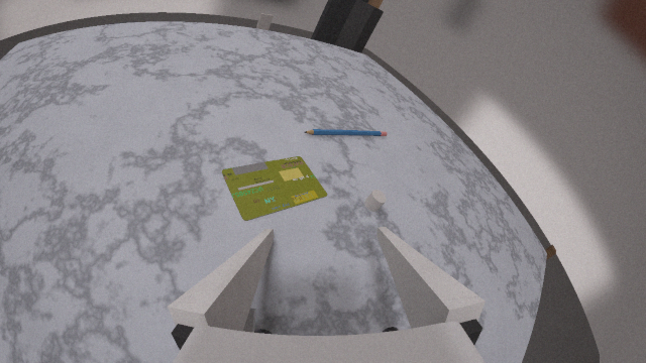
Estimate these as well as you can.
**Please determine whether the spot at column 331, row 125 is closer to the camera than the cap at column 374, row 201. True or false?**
False.

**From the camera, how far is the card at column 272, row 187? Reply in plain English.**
It's roughly 205 millimeters from the lens.

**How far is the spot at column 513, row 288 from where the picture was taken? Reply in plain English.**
About 246 millimeters.

